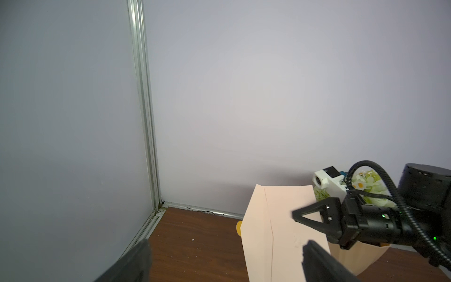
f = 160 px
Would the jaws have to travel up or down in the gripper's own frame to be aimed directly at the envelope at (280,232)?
down
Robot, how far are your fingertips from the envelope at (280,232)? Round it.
24 cm
